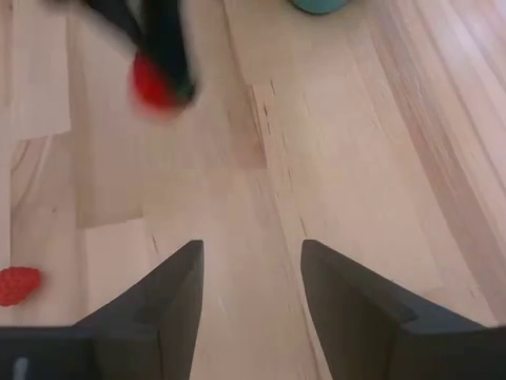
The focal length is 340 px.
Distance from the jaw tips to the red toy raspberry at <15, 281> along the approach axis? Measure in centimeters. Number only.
7.8
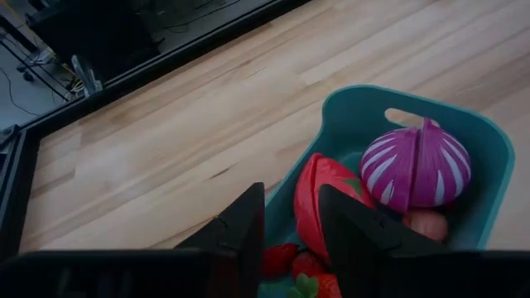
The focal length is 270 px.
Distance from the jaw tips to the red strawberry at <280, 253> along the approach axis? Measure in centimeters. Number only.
3.3
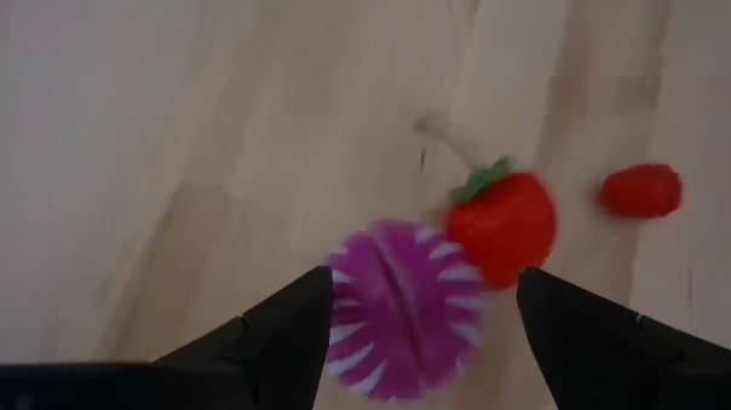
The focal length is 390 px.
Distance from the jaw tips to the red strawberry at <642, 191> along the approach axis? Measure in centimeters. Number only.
4.9
